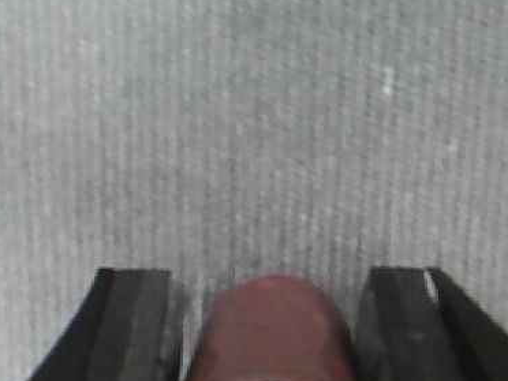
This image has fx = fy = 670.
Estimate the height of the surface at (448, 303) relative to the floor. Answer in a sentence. Its height is 26 mm.
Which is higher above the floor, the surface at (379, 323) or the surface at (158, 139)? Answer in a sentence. The surface at (379, 323) is higher.
